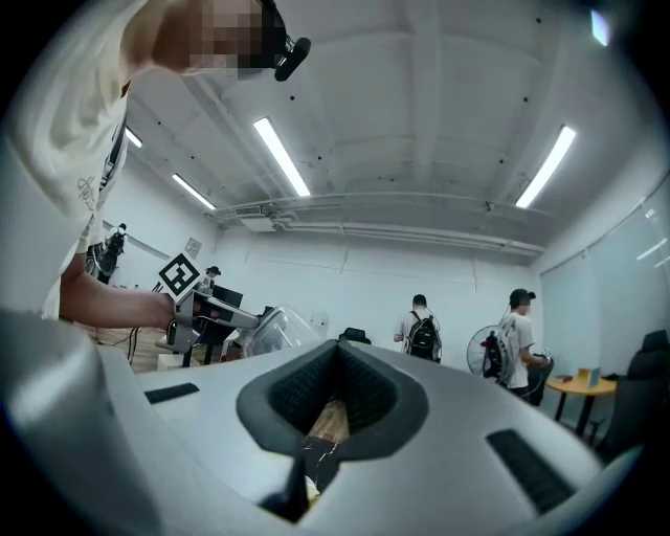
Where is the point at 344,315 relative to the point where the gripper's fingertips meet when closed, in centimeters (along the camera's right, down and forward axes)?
(14.1, 77.7, 247.2)

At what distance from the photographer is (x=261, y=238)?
383.7cm

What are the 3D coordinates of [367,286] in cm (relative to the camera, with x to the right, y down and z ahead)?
(53.2, 34.9, 267.4)

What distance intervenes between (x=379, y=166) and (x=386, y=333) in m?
2.744

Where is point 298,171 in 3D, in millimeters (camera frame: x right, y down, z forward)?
(-480, -1197, 1801)

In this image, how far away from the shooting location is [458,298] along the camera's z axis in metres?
2.186

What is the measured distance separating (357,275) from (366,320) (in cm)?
79.6

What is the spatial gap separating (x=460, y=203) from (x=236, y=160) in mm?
4195

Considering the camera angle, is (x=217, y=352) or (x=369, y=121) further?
(x=217, y=352)

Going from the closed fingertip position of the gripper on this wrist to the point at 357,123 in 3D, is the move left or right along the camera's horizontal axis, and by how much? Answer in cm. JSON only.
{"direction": "right", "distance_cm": 29.7}

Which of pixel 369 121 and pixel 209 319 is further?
pixel 369 121

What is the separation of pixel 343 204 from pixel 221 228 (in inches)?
167.60

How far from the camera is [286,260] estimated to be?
333.7 cm

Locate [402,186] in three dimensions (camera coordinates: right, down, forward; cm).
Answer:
(122.7, -148.3, 267.1)

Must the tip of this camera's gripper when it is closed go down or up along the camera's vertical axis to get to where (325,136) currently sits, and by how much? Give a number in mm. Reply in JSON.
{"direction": "up", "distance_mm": 2055}

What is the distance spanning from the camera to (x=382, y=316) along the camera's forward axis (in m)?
2.420

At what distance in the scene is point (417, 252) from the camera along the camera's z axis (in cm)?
266.8

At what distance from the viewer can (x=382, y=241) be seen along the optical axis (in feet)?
9.623

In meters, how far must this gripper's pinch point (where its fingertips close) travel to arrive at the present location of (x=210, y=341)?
0.252

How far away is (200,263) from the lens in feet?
13.046

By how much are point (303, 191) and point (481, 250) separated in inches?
128.05

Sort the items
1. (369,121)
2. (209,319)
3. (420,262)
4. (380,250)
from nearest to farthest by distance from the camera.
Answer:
(209,319) < (369,121) < (420,262) < (380,250)

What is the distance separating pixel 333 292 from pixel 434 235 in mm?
1925

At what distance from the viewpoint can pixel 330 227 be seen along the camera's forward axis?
108.27 inches

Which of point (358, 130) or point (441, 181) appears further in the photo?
point (441, 181)

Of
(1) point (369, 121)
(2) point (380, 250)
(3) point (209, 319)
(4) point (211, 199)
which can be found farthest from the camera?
(4) point (211, 199)

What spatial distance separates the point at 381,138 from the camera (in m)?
1.929
